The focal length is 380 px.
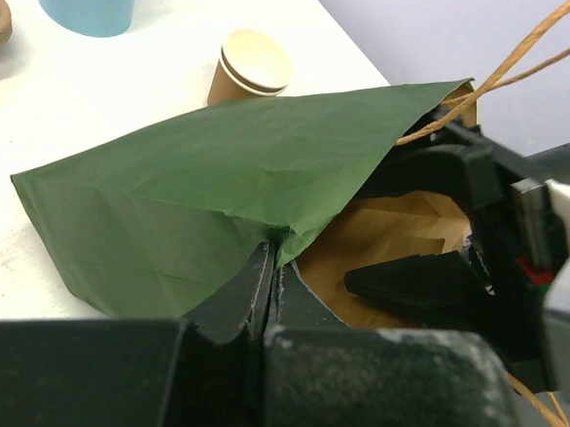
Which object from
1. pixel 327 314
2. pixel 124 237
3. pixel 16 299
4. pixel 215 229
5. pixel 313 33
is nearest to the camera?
pixel 327 314

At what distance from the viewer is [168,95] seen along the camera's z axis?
1.565 feet

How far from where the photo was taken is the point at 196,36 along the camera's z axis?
54.9 centimetres

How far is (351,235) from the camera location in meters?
0.305

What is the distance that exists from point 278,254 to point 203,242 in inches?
2.00

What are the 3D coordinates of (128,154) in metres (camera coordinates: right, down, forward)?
(-0.101, -0.038, 0.247)

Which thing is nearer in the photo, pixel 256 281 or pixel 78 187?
pixel 256 281

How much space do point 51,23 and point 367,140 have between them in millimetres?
455

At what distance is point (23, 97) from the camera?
38.9 centimetres

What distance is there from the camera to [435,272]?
22.7cm

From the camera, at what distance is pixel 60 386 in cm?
3.0

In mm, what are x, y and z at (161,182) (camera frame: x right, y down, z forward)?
(-62, -16, 192)

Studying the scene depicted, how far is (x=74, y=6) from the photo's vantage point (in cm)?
42.9

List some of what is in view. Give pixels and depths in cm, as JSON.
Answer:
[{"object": "green paper bag", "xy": [202, 177], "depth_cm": 18.3}]

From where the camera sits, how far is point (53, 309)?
1.054ft

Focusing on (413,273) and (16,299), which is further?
(16,299)

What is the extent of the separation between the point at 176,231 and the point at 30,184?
0.514ft

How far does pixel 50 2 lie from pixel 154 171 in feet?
1.220
